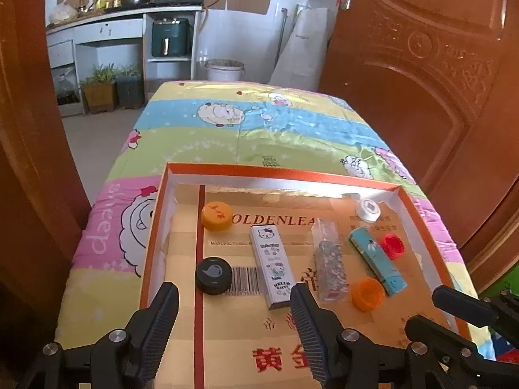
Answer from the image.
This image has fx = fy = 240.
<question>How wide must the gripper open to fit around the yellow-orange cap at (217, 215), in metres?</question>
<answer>0.029 m</answer>
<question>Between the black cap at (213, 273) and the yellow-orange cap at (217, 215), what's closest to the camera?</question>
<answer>the black cap</answer>
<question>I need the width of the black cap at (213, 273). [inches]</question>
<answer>1.1 in</answer>
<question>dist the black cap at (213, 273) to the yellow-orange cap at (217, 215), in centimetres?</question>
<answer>6.2 cm</answer>
